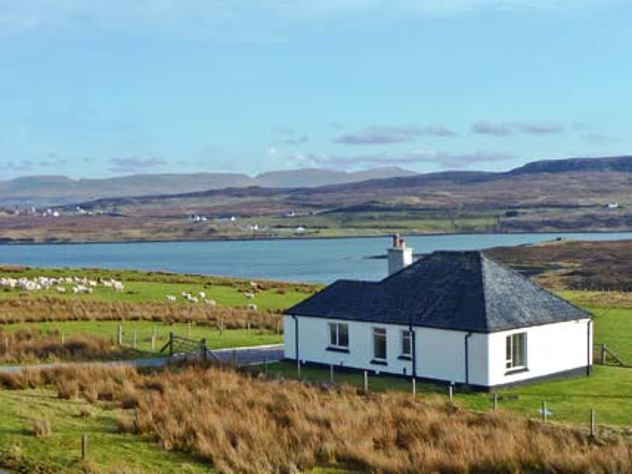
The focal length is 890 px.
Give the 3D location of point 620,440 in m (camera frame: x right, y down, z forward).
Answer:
(7.69, 5.14, 22.38)

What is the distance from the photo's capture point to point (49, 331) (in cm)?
4602

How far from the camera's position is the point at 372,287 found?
3597cm

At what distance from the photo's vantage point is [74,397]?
28.8 meters

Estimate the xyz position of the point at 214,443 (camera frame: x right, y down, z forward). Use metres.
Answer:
(-2.47, 5.06, 22.17)

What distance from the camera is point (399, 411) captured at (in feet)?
84.3

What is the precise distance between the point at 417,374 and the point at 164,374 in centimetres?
914

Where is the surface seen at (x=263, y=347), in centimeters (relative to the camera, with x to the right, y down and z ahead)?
(-245, 520, 4224)

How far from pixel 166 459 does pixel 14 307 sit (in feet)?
120

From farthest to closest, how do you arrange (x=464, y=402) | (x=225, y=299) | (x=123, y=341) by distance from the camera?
(x=225, y=299), (x=123, y=341), (x=464, y=402)

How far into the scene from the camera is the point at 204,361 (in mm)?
35459

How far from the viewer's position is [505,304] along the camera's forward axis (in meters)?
32.3

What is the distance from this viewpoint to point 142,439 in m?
23.4

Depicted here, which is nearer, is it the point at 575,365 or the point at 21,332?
the point at 575,365

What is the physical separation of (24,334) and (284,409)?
21.5m

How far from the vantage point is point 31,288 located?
227ft

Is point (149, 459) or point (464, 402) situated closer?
point (149, 459)

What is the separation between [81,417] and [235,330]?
24591mm

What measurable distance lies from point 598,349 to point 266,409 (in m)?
20.1

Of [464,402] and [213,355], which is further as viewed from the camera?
[213,355]

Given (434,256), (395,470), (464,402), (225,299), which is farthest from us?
(225,299)

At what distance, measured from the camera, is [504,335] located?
3121cm

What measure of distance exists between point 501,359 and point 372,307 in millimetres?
5743
